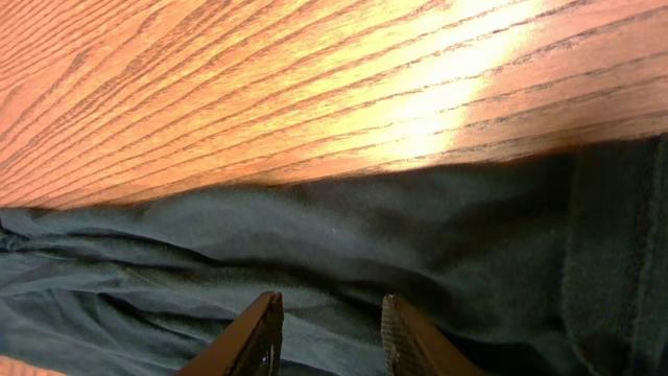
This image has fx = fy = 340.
I need the actual distance from the spot at pixel (41, 108) to the spot at pixel (80, 114), not the on-screen one. [inches] A rough figure will do. Return JSON.
=> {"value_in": 2}
depth from camera for the spot at pixel (412, 203)
[inches] A rough figure will do. Return JSON.
=> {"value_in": 6}
What's the length of the vector from the spot at pixel (283, 139) to the spot at pixel (561, 65), in inches? A rough figure will do. Return JSON.
=> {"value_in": 5}
Work out how far the spot at pixel (283, 139) is from the camera's viewpoint. [inches] A rough figure will do. Return JSON.
=> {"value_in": 7}
distance camera the spot at pixel (579, 24)
[inches] A rough figure will do. Return JSON.
=> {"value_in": 4}
Looking at this photo, what's the depth of the spot at pixel (588, 149), in inches? A rough figure will do. Return JSON.
=> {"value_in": 4}
Distance of the spot at pixel (561, 65) from the lens, in inches? A rough figure will do. Return JSON.
=> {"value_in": 4}
